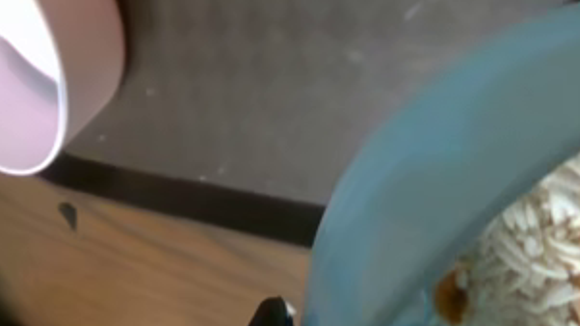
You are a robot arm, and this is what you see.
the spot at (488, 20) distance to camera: 0.18 metres
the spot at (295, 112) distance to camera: 0.24 metres
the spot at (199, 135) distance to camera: 0.27 metres
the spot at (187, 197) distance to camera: 0.29 metres
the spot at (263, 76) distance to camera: 0.24 metres
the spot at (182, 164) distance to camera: 0.29 metres
